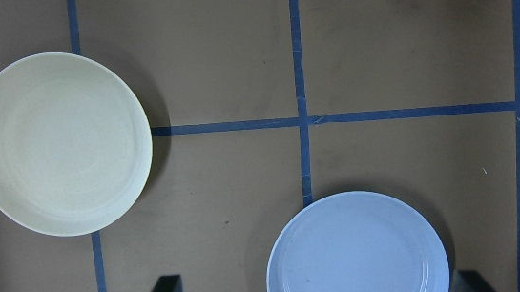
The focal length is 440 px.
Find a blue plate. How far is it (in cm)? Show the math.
Position in the image: (359, 270)
Edges: (267, 271), (449, 271)
Size in pixels = 449 − 267 = 182 px
Real size ≈ 20.3 cm
Depth = focal length × real size / size in pixels = 440 × 20.3 / 182 = 49.1 cm
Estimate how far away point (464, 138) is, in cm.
49.4
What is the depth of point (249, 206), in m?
0.507
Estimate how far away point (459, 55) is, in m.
0.485
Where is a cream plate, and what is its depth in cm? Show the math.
Position in the image: (62, 142)
Edges: (63, 52), (63, 236)
Size in pixels = 236 − 52 = 184 px
Real size ≈ 20.4 cm
Depth = focal length × real size / size in pixels = 440 × 20.4 / 184 = 48.8 cm
